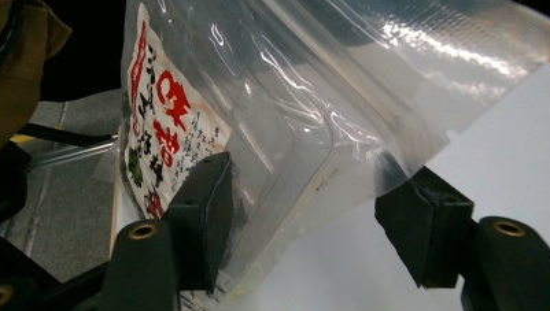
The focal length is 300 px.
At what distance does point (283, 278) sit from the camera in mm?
239

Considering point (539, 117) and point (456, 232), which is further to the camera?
point (539, 117)

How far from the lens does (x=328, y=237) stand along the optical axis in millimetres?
254

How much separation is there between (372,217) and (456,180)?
8.7 cm

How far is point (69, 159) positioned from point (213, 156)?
57.07 inches

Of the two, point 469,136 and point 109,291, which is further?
point 469,136

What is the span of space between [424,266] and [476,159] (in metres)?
0.255

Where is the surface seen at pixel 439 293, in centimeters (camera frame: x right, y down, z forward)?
(12.2, 10.3, 21.9)

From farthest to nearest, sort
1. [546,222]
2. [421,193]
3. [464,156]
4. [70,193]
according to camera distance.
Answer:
[70,193] → [464,156] → [546,222] → [421,193]

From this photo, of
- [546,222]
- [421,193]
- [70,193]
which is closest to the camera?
[421,193]

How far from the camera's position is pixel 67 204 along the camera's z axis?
114.2 cm

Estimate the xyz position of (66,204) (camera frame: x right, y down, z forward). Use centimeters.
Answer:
(-79.5, 18.8, 114.3)

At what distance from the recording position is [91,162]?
1.247m

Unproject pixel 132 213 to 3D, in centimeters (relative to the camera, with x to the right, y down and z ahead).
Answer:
(-13.9, 5.6, 29.3)

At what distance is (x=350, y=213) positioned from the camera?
10.38 inches

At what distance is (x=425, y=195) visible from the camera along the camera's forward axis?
0.075 metres

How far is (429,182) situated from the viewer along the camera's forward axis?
7.9 cm

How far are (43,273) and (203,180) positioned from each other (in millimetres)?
517

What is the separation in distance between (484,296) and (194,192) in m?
0.071

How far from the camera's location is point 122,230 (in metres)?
0.066

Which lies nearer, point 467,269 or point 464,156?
point 467,269

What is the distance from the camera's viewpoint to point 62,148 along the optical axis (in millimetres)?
1295
